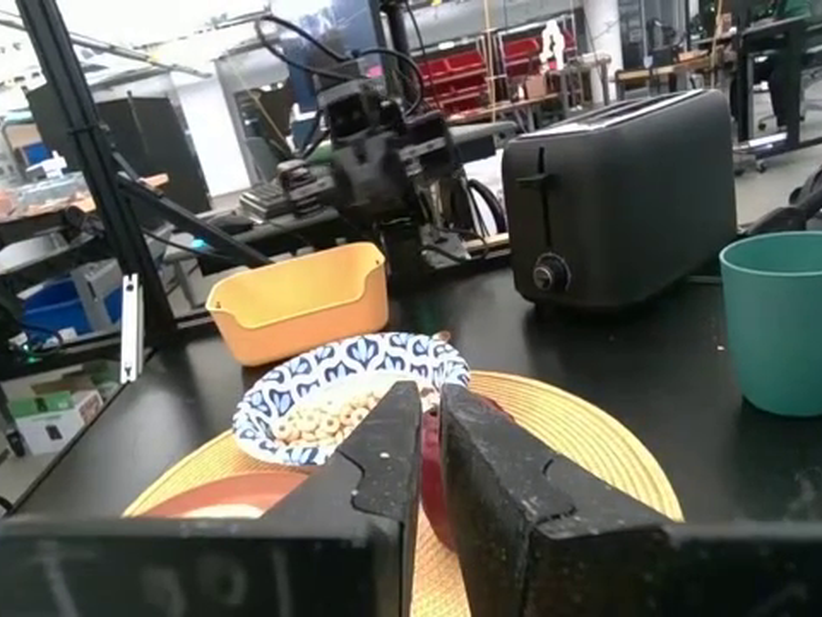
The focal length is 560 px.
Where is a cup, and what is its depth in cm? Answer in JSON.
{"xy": [795, 305], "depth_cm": 31.3}
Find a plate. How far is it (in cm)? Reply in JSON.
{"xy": [415, 357], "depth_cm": 47.9}
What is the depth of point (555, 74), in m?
5.169
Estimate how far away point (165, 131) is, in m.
4.033
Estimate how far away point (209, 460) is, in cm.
46.0
